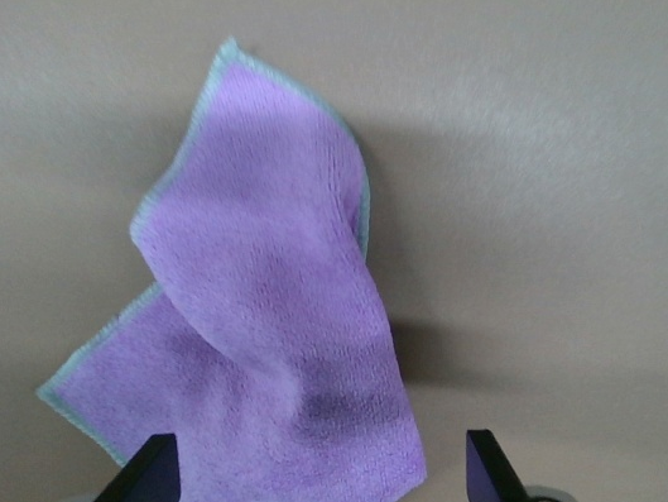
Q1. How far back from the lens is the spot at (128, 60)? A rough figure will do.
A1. ~21 centimetres

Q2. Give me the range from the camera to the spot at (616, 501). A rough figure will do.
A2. ~22 centimetres

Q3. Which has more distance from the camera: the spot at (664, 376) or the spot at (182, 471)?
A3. the spot at (182, 471)

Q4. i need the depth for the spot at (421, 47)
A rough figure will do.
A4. ~19 centimetres

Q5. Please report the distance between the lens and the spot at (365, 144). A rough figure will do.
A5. ~21 centimetres

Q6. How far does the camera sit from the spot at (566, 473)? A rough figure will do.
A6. ~22 centimetres

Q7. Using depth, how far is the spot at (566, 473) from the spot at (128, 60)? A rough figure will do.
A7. ~27 centimetres

